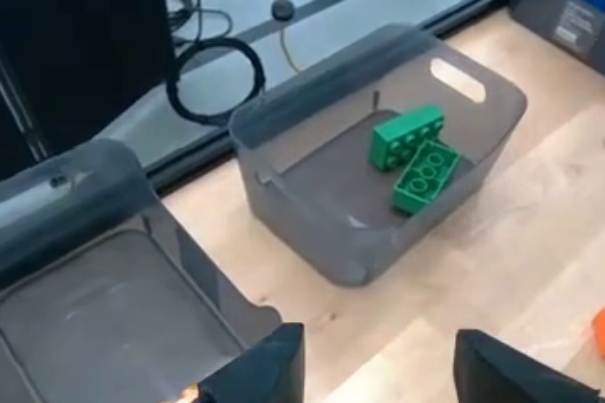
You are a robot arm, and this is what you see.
Q: Is the width of the green block at x=414, y=128 under 1 cm? True or false?
A: False.
Q: Which way does the green block at x=414, y=128 need to move, left or right, to be horizontally centred in the photo?
A: Left.
